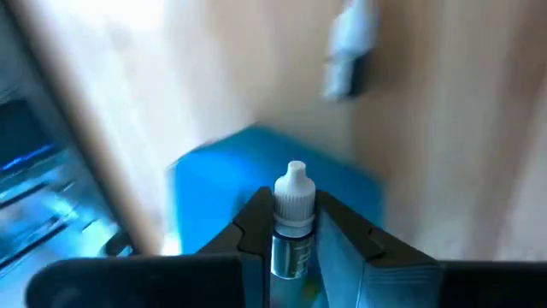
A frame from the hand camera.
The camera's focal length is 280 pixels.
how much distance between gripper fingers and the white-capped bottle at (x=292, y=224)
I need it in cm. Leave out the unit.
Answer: 2.1
